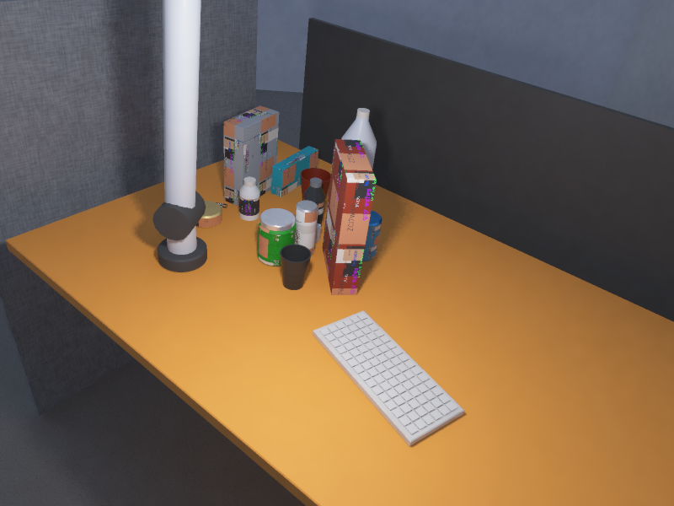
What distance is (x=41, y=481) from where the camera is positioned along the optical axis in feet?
5.01

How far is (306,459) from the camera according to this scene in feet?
2.82

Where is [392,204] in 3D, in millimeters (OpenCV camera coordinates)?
(161, -141, 1561)

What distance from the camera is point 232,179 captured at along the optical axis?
4.662ft

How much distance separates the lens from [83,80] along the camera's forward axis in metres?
1.34

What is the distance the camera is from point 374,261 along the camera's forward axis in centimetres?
131.9

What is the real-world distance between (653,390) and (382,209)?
2.588 feet

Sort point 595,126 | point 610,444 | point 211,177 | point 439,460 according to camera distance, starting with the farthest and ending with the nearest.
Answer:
point 211,177, point 595,126, point 610,444, point 439,460

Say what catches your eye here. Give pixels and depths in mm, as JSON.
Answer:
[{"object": "can", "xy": [306, 223], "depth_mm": 1240}, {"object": "box", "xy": [291, 169], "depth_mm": 1515}, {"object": "jar", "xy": [275, 234], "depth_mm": 1201}, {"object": "cup", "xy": [294, 269], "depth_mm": 1153}]

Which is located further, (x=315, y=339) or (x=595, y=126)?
(x=595, y=126)

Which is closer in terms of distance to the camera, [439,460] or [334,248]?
[439,460]

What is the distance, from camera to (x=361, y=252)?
113.7 centimetres

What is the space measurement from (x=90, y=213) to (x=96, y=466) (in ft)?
2.53

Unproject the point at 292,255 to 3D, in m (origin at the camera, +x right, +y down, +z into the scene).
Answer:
(-0.099, 0.005, 1.203)

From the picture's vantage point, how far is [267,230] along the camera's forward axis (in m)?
1.20

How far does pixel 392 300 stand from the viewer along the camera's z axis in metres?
1.21

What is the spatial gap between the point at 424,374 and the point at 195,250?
0.57 meters

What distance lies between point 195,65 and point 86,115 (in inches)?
22.37
